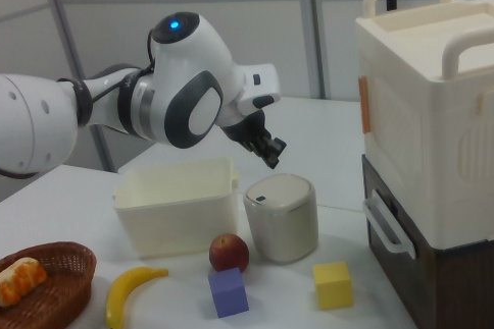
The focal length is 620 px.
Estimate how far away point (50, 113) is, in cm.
65.8
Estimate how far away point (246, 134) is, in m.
1.005
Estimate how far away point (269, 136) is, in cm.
103.9
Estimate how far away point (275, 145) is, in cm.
103.9
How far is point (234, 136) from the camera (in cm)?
101.0
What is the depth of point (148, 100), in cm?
84.4
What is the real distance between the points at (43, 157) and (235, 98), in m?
0.341
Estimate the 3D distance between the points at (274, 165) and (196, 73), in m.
0.311
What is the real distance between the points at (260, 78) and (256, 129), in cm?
9.0
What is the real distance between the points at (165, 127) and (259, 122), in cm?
20.9
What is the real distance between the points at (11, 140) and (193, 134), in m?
0.275
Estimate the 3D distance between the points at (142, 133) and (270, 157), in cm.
26.2
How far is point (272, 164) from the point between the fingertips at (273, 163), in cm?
1.5
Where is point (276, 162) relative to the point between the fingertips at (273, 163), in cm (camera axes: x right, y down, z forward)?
0.6, 0.0, -1.5
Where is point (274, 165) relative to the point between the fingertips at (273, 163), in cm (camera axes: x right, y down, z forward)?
0.3, 0.6, -1.7
